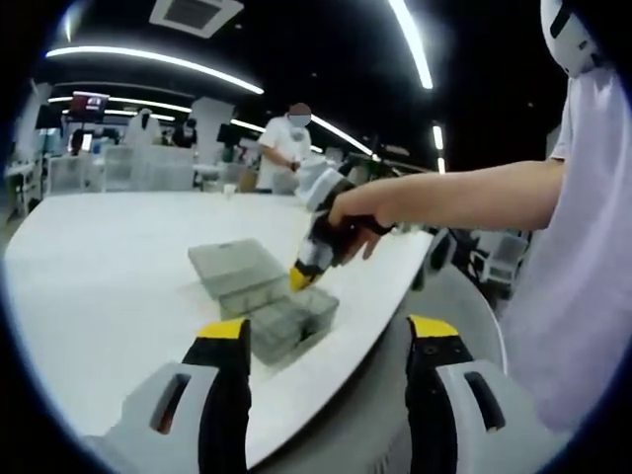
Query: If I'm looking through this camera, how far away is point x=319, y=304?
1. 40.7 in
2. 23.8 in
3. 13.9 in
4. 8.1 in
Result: 3
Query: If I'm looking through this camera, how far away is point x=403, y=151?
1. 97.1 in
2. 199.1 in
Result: 2
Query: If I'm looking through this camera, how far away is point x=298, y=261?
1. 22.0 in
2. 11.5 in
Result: 2
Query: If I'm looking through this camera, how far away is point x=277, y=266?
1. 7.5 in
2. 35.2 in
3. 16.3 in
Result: 3
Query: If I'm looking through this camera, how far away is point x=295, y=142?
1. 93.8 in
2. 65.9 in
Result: 2
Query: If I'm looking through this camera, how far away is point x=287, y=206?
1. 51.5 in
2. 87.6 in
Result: 1
